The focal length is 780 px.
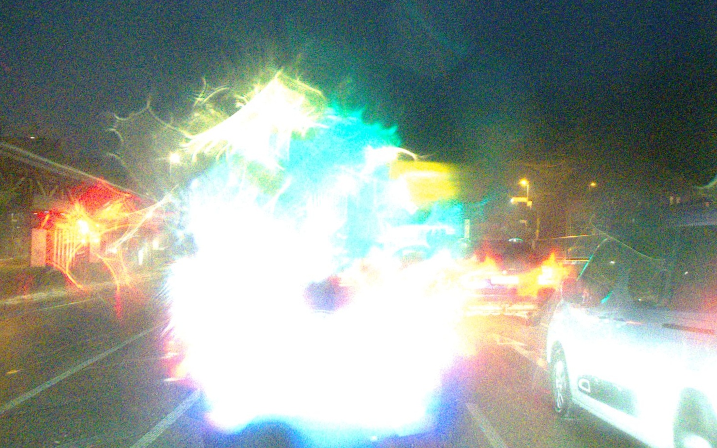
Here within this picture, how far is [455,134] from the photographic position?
48241mm

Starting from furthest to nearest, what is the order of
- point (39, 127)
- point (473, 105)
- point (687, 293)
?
point (39, 127)
point (473, 105)
point (687, 293)

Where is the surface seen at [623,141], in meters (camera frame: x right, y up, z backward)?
(12.36, 3.65, -36.34)

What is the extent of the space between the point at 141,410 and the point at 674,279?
4.84 m

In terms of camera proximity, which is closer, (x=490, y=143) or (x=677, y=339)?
(x=677, y=339)

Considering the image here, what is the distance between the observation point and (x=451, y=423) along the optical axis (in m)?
5.23

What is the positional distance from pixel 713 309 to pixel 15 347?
10543 mm

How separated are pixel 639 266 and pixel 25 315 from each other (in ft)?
50.6

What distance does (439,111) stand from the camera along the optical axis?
4810cm

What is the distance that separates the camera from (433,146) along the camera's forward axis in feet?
159

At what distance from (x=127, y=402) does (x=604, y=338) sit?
454 centimetres

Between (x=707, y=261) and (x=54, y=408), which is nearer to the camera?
(x=707, y=261)

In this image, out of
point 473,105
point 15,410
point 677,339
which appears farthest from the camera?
point 473,105

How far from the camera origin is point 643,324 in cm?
537

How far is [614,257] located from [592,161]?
31792mm

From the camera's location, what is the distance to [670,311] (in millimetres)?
4997

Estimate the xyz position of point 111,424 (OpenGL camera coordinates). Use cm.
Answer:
(-217, -167, -685)

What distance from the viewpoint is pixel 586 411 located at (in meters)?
6.68

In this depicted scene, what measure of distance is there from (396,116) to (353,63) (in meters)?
43.3

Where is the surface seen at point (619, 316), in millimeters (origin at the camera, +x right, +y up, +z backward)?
(1958, -658, -5803)

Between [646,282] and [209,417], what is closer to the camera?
[209,417]

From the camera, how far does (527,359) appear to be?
11.1 metres

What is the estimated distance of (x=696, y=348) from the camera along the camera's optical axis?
451cm
